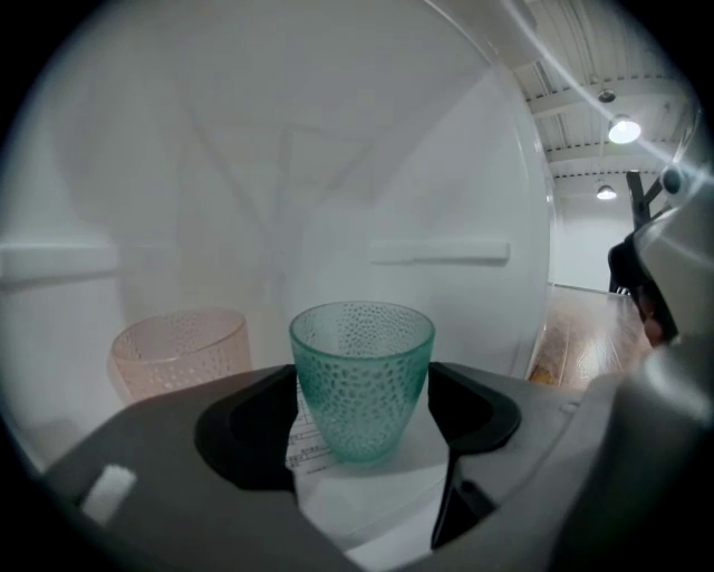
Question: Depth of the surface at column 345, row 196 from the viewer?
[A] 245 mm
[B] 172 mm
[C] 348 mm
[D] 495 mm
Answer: B

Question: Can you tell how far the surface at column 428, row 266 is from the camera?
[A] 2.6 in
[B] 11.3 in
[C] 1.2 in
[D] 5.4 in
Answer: D

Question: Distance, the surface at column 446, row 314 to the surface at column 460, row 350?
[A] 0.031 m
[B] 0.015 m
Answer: A

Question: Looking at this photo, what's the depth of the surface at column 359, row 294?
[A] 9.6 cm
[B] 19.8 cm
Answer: B

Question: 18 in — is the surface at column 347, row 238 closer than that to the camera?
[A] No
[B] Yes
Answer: B

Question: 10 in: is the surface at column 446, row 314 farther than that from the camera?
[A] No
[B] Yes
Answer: A

